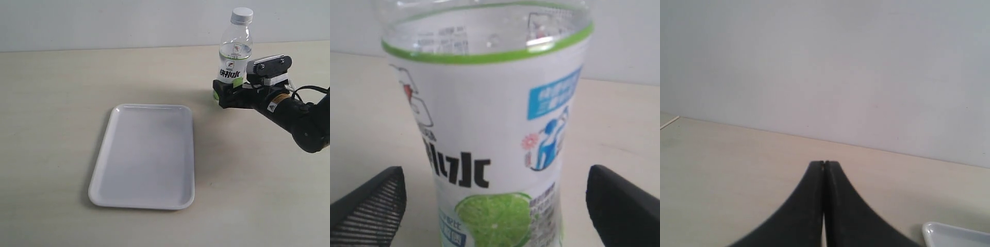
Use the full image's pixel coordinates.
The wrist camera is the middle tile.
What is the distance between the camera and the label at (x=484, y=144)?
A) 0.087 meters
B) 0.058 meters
A

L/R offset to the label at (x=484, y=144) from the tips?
left: 0.005 meters

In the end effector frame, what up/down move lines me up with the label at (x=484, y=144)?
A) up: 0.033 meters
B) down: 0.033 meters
A

